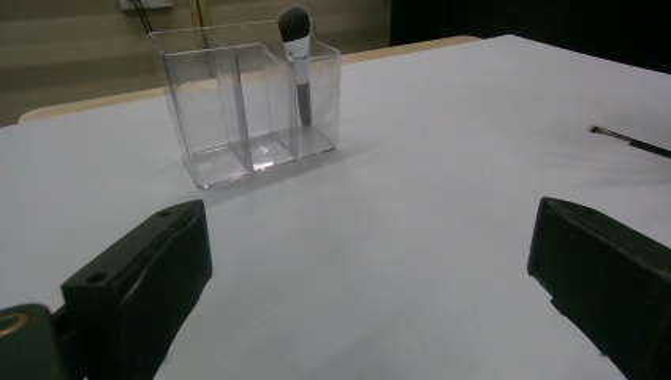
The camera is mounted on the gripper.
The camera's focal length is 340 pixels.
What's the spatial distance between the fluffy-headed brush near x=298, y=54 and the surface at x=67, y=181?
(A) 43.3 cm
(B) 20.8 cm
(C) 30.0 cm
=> (B) 20.8 cm
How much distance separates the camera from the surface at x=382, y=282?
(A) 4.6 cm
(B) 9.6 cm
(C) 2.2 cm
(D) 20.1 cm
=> (D) 20.1 cm
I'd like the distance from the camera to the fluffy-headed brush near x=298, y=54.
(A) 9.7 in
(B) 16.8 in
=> (A) 9.7 in
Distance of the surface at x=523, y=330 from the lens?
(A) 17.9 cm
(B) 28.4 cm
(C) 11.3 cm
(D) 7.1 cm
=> (A) 17.9 cm
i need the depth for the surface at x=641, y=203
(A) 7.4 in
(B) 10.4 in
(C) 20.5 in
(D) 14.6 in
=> (B) 10.4 in
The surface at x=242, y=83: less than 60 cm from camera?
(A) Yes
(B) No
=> (A) Yes
